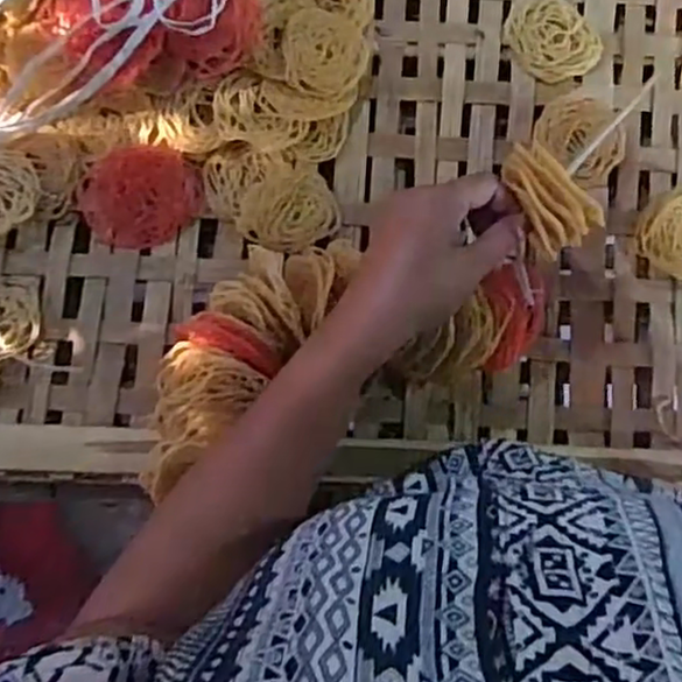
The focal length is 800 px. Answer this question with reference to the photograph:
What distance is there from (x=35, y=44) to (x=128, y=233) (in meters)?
0.144

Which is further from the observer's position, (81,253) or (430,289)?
(81,253)

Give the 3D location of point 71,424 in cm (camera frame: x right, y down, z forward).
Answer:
(-17.2, 5.1, 54.7)

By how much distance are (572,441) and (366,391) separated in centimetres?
14.0

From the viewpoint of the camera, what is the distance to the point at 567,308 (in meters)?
0.542

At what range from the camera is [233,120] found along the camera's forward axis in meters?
0.556

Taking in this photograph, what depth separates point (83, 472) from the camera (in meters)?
0.532

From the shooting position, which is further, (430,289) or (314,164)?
(314,164)

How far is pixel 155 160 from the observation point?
0.560m

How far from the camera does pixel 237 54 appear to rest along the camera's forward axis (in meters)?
0.553

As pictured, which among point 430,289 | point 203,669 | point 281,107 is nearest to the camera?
point 203,669

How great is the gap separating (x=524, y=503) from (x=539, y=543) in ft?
0.113

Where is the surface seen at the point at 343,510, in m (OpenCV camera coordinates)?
(0.003, 0.081, 0.409)

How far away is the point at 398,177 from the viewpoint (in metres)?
0.569

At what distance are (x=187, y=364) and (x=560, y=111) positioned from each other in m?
0.309

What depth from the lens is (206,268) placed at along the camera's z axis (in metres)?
0.563

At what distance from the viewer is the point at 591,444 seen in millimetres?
531

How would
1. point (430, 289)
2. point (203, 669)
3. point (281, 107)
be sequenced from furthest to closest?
1. point (281, 107)
2. point (430, 289)
3. point (203, 669)

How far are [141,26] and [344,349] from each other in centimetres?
25.9

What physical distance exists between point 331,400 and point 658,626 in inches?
8.00

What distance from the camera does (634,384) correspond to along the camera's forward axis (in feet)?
1.753

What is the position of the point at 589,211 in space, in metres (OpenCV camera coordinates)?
(0.146, -0.076, 0.454)

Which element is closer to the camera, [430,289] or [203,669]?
[203,669]
